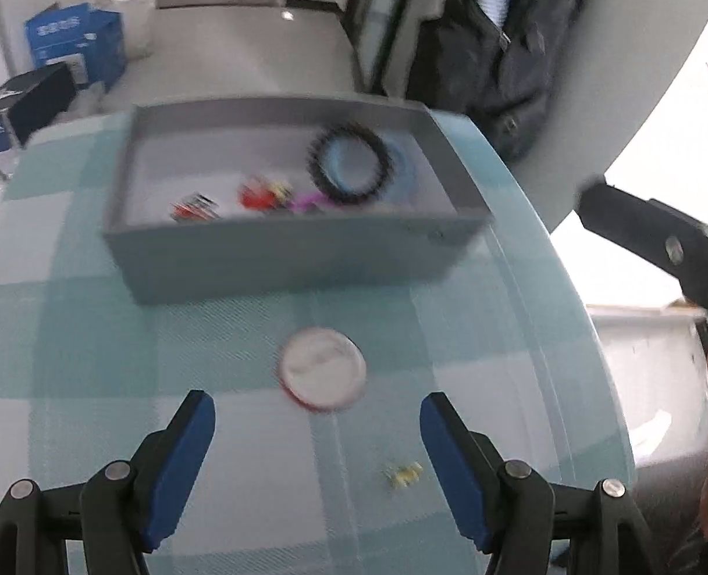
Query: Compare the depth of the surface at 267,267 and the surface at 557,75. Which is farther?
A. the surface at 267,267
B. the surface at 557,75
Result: B
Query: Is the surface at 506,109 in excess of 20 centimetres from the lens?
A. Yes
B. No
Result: A
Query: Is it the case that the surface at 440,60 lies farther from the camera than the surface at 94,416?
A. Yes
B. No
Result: A
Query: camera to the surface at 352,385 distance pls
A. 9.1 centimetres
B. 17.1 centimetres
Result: B
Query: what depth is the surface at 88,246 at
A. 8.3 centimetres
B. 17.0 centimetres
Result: B
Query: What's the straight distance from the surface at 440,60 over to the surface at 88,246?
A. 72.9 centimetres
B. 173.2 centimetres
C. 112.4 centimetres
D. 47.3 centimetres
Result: D
